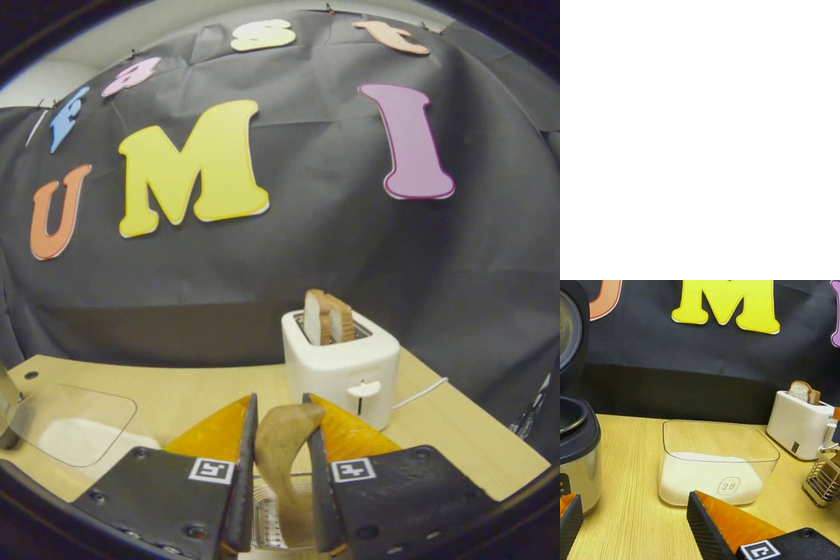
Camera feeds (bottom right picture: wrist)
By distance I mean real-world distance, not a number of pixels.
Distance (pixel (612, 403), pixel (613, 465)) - 31 centimetres
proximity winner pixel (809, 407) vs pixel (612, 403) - pixel (809, 407)
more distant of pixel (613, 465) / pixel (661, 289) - pixel (661, 289)
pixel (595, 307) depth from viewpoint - 52 centimetres
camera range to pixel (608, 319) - 54 centimetres
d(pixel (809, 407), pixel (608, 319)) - 62 centimetres
